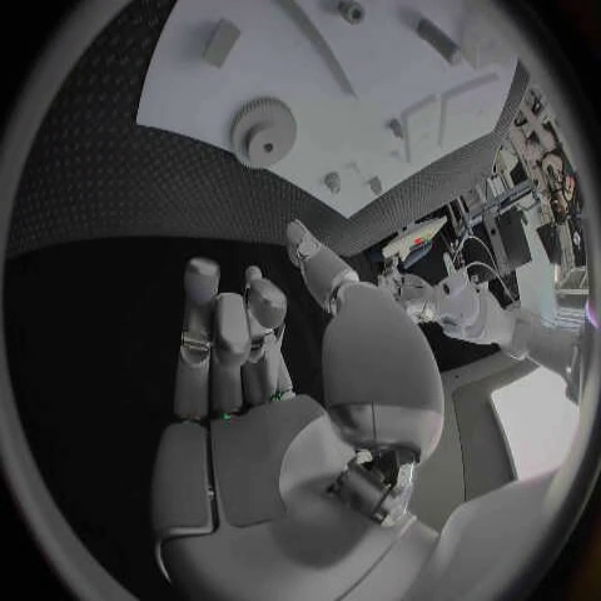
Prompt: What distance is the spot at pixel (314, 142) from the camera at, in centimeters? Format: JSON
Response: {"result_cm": 15.7}

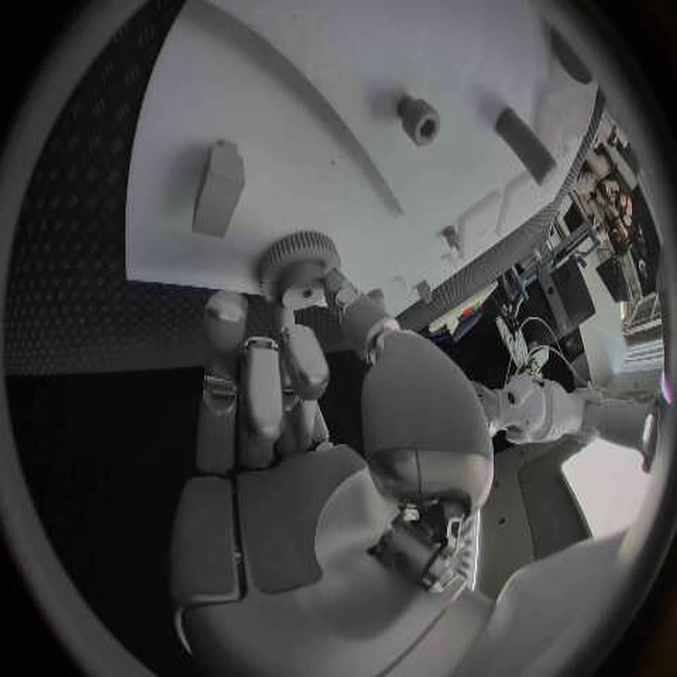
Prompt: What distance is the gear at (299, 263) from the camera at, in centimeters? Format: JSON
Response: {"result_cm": 11.4}

